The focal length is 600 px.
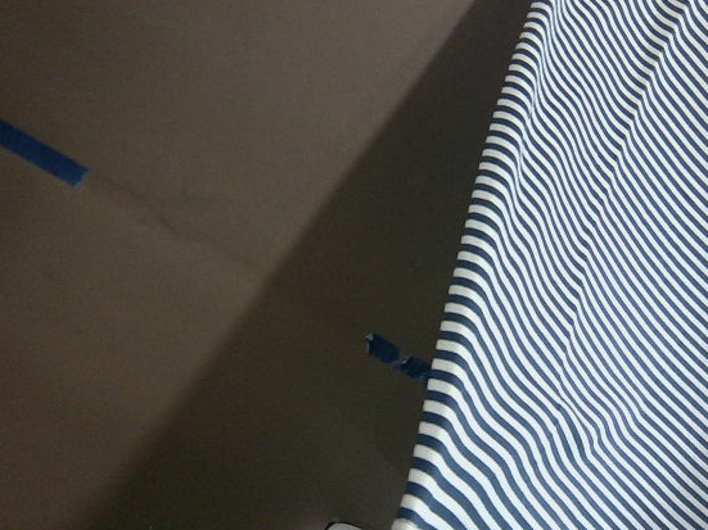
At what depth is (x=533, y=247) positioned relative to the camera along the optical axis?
0.742 ft

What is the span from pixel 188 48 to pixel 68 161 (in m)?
0.073

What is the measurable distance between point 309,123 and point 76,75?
0.340ft

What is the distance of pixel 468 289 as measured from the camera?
19.6cm

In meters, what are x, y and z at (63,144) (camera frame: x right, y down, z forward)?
(-0.127, -0.053, 0.262)

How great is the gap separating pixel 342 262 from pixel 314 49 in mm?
101

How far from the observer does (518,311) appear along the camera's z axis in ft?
0.700

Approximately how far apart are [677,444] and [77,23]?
31.3cm

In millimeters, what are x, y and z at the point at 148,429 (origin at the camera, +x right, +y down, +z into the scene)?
(-94, 75, 273)

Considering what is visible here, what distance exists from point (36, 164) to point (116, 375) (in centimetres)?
9.9

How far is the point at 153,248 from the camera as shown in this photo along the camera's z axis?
0.888ft

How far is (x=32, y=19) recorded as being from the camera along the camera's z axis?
25.9 cm

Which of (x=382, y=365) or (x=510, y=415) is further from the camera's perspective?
(x=382, y=365)

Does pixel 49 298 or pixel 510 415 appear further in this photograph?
pixel 49 298

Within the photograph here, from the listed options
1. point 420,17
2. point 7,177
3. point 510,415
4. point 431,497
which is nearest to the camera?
point 431,497

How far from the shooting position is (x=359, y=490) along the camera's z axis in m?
0.291

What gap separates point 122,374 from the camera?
27.0 centimetres

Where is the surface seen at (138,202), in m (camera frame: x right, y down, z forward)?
(-0.097, -0.028, 0.269)

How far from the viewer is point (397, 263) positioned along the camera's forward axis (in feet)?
0.950

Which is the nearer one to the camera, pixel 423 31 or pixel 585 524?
pixel 585 524

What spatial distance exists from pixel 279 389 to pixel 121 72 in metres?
0.161

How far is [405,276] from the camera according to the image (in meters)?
0.290

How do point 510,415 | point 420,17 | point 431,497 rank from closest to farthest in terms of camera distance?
point 431,497
point 510,415
point 420,17
